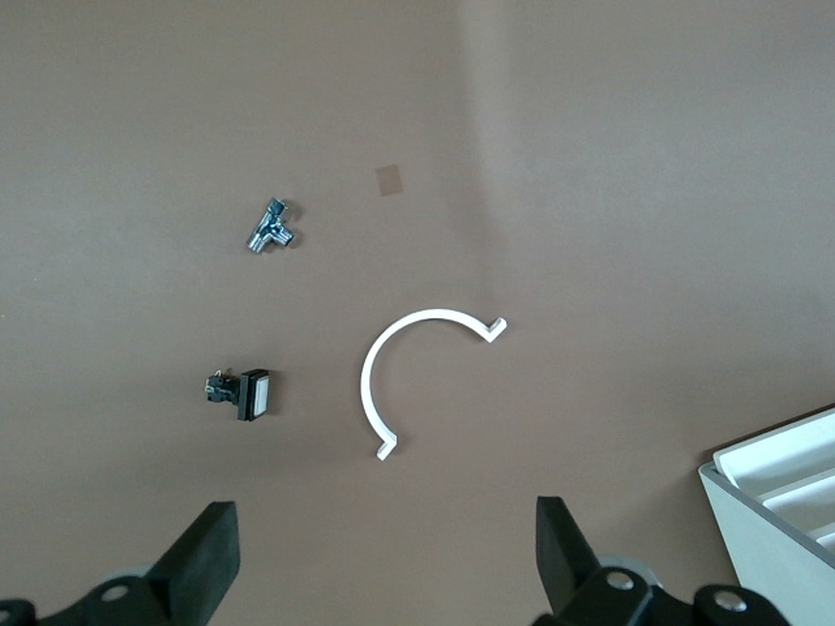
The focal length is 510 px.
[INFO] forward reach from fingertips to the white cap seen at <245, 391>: 35.6 centimeters
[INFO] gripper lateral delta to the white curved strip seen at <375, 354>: left: 4.0 centimeters
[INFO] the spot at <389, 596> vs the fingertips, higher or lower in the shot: lower
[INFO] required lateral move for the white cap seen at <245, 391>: left
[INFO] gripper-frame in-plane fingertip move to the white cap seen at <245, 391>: left: 17.3 centimeters, down: 4.5 centimeters
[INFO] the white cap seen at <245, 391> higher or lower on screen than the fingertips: higher
